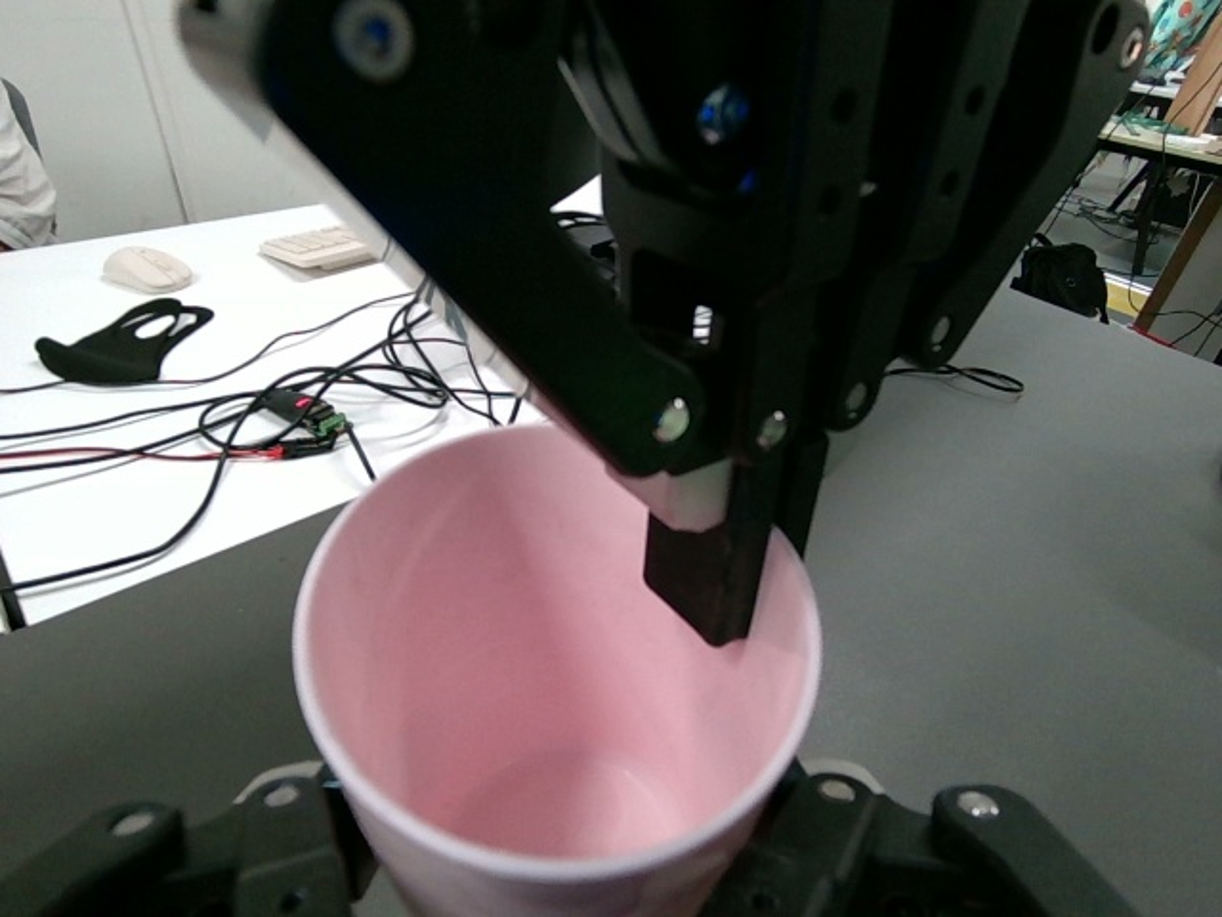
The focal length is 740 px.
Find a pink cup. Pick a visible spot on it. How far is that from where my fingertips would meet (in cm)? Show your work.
Where the fingertips would meet: pixel (570, 746), depth ≈ 16.4 cm
Pink cup: pixel (541, 746), depth ≈ 17.1 cm
Forward = object depth - fingertip depth = 17.1 - 16.4 = 0.7 cm
Right of the fingertips ≈ -0.7 cm
Down from the fingertips ≈ 0.2 cm
Distance = sqrt(forward^2 + right^2 + down^2) = sqrt(0.7^2 + (-0.7)^2 + 0.2^2) = 1.0 cm
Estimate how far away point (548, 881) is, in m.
0.080
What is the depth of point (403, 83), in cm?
6.6
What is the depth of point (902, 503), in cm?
62.7
